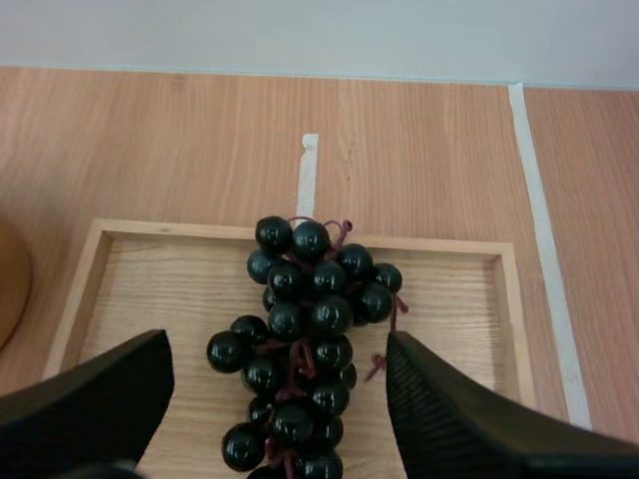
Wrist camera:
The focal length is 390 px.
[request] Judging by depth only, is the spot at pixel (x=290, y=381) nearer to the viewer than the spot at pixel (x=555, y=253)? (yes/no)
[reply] Yes.
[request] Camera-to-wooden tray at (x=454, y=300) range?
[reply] 9.2 in.
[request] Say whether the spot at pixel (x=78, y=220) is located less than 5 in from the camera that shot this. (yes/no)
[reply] No.
